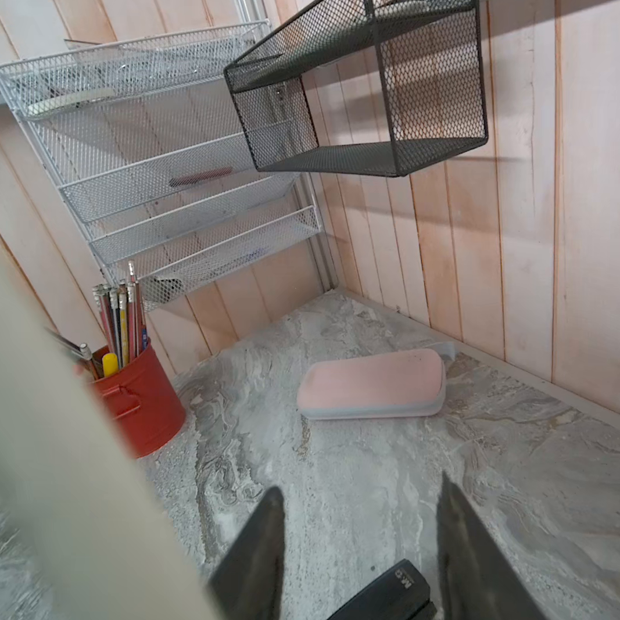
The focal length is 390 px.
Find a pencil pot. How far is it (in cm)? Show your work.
Position in the image: (140, 400)
Endpoints: (122, 368), (167, 441)
Apparent size = sqrt((167 - 122)^2 + (441 - 368)^2) = 86 px
Physical size ≈ 10.9 cm
Depth = focal length * physical size / apparent size = 390 * 10.9 / 86 = 49.4 cm
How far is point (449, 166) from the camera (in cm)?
47.4
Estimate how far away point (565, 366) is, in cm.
43.8
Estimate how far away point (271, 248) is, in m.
0.651
